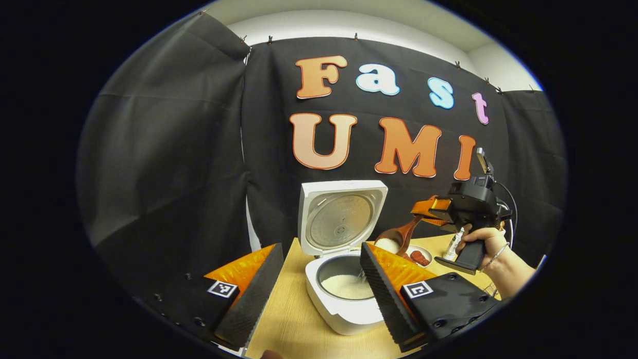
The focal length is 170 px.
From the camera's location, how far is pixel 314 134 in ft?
2.579

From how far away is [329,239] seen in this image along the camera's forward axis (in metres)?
0.416

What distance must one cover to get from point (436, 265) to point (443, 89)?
1.059 metres

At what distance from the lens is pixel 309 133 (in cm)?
78.9

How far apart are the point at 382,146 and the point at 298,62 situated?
0.723 meters

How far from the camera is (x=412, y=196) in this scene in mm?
767

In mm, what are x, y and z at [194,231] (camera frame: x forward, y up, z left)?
(497, -238, 507)

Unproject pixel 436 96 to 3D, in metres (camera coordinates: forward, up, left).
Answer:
(0.634, 0.531, -0.661)

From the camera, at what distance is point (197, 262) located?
466 mm

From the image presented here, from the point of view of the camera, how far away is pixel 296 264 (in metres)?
0.573

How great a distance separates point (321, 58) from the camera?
2.255 feet

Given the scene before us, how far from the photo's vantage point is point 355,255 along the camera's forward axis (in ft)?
1.411

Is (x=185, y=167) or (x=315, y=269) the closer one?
(x=315, y=269)

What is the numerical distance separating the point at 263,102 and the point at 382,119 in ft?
2.117

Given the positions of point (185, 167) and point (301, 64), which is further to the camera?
point (301, 64)

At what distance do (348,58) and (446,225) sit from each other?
3.205 feet

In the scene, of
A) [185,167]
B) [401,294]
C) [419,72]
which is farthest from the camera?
[419,72]
